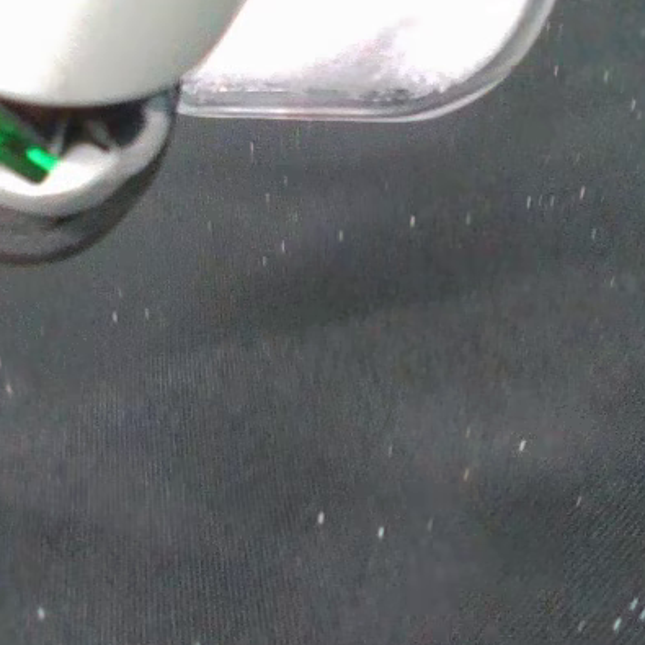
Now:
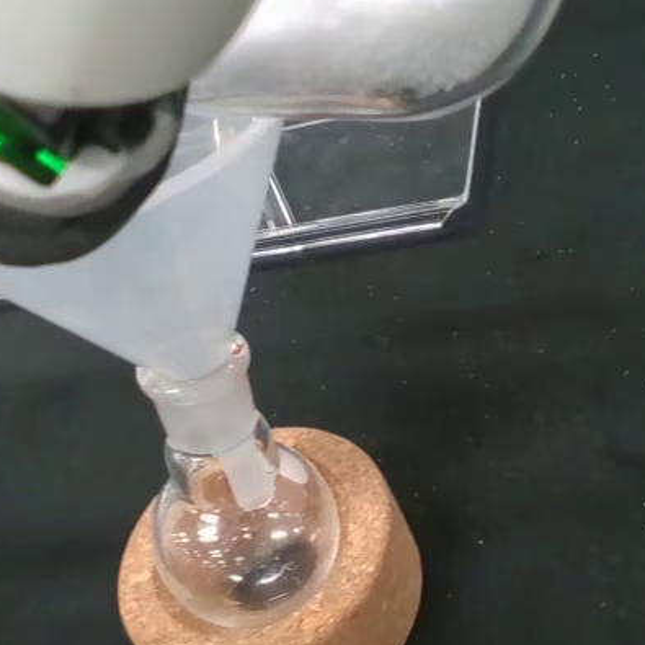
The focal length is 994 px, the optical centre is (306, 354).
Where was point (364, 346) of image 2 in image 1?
out of view
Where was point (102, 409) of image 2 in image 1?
out of view
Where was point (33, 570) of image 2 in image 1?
out of view
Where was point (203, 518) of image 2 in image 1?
out of view
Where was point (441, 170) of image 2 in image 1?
out of view
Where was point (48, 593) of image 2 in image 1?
out of view
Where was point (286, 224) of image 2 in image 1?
out of view
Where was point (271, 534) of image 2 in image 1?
out of view
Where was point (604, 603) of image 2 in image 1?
out of view
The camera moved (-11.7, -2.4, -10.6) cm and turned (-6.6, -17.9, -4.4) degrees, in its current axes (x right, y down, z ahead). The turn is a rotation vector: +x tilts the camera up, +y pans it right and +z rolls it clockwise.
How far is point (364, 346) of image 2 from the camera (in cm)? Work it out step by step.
Same point in image 1: out of view, so can't triangulate
Depth by eye ≈ 34.2 cm
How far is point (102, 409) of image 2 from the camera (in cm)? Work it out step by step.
Same point in image 1: out of view, so can't triangulate
Depth by eye ≈ 36.7 cm
